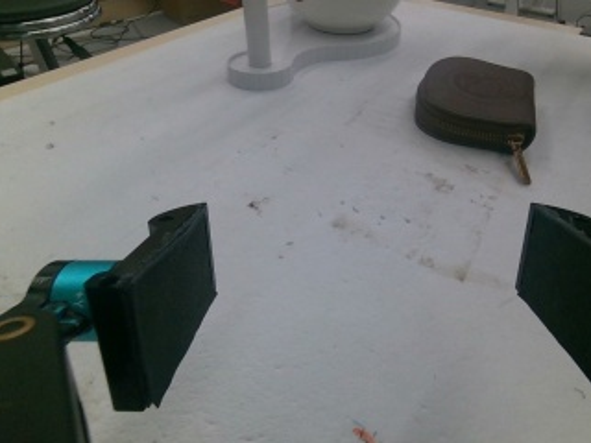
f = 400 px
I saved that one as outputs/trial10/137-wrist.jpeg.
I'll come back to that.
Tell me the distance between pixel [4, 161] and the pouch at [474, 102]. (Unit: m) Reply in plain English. The actual distance between pixel [4, 161] and the pouch at [474, 102] is close to 0.315 meters.
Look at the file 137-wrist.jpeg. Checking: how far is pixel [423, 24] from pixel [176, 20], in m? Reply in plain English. Measured point to point, pixel [423, 24] and pixel [176, 20] are 2.394 meters apart.
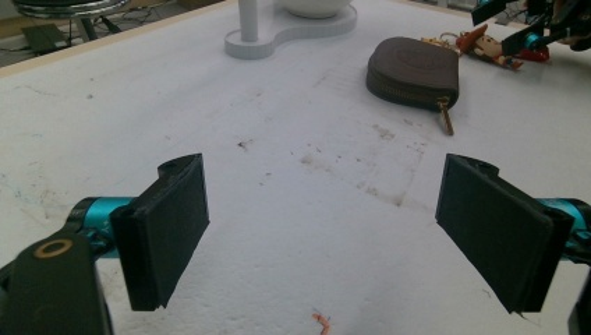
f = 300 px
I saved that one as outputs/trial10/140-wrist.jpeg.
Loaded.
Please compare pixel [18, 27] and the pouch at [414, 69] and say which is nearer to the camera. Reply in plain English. Pixel [18, 27] and the pouch at [414, 69] differ in depth, and the closer of them is the pouch at [414, 69].
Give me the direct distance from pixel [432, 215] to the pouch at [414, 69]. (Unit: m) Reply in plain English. The distance from pixel [432, 215] to the pouch at [414, 69] is 0.159 meters.
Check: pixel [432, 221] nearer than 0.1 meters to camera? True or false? false
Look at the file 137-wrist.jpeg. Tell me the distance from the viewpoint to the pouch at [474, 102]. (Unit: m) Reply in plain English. The pouch at [474, 102] appears at a camera distance of 0.275 meters.
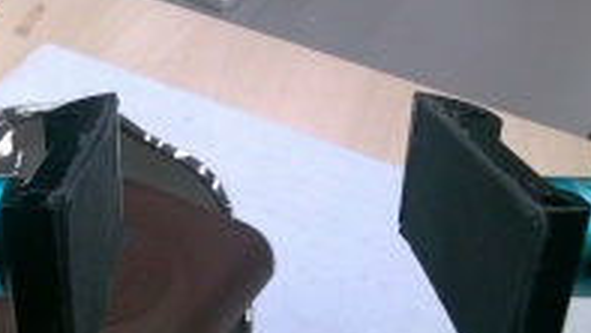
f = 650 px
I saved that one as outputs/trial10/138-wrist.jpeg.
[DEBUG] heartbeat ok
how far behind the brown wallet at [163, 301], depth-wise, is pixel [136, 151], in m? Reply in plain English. Pixel [136, 151] sits deeper in the scene than the brown wallet at [163, 301], by 0.062 meters.
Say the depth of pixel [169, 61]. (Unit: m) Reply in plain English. In this image, the depth of pixel [169, 61] is roughly 0.452 meters.
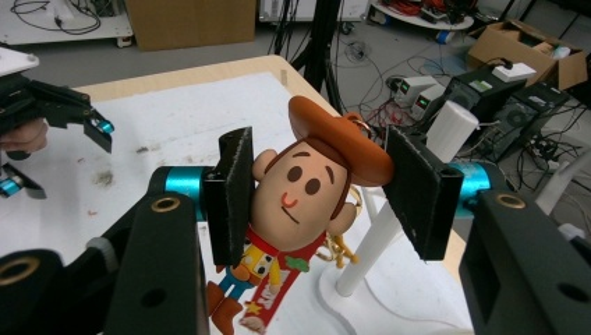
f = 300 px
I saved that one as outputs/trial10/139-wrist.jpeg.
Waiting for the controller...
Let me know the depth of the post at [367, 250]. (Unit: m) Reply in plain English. The estimated depth of the post at [367, 250] from the camera is 0.256 meters.
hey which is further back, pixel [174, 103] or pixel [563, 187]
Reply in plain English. Of pixel [174, 103] and pixel [563, 187], the one sitting further away is pixel [563, 187].
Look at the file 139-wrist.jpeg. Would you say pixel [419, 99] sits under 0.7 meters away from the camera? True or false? false
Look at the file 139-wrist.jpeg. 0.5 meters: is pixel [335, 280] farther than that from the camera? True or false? false
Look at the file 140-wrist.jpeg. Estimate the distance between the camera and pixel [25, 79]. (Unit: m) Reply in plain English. The estimated depth of pixel [25, 79] from the camera is 0.286 meters.
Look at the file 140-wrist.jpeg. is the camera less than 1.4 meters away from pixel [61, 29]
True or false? false
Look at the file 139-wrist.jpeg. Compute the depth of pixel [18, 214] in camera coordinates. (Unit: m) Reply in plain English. The distance from the camera to pixel [18, 214] is 0.357 meters.
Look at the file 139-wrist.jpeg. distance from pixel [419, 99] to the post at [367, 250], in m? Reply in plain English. Between pixel [419, 99] and the post at [367, 250], the distance is 1.563 meters.
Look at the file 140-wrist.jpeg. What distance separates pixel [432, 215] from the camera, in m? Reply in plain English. The camera sees pixel [432, 215] at a depth of 0.189 meters.
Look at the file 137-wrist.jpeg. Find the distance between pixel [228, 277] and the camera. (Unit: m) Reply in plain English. By my estimate, pixel [228, 277] is 0.194 meters from the camera.
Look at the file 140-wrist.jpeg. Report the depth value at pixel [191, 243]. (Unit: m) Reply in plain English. The camera is separated from pixel [191, 243] by 0.090 meters.
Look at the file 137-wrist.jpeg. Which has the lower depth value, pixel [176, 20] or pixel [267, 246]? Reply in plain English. Measured from the camera, the closer of pixel [176, 20] and pixel [267, 246] is pixel [267, 246].
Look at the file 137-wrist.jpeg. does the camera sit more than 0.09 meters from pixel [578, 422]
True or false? true
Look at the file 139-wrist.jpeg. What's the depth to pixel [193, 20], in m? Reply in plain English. The distance between the lens and pixel [193, 20] is 1.799 meters.
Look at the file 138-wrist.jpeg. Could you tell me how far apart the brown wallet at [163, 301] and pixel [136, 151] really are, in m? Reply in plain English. The distance separating the brown wallet at [163, 301] and pixel [136, 151] is roughly 0.079 meters.
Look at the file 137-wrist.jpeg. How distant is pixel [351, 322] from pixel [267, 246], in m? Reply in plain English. A straight line from pixel [267, 246] to pixel [351, 322] would be 0.061 meters long.
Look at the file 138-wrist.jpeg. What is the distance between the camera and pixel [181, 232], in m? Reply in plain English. The distance from the camera to pixel [181, 232] is 0.198 meters.
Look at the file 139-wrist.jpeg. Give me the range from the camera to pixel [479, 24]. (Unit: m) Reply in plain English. The range from the camera to pixel [479, 24] is 2.512 meters.
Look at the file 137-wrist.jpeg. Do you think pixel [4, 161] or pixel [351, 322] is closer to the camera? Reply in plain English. Comparing pixel [4, 161] and pixel [351, 322], the smaller distance from the camera belongs to pixel [351, 322].
